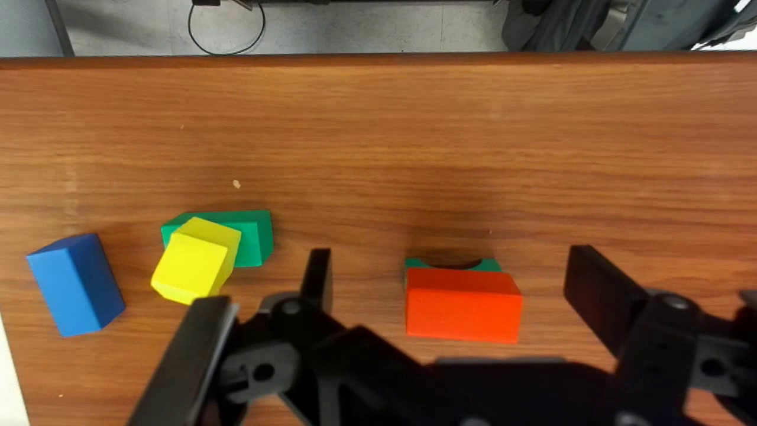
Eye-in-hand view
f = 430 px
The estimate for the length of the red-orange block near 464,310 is 64 mm.
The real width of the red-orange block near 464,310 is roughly 39 mm.
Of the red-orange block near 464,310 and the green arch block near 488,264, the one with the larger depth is the green arch block.
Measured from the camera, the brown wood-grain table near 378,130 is 273 mm away.
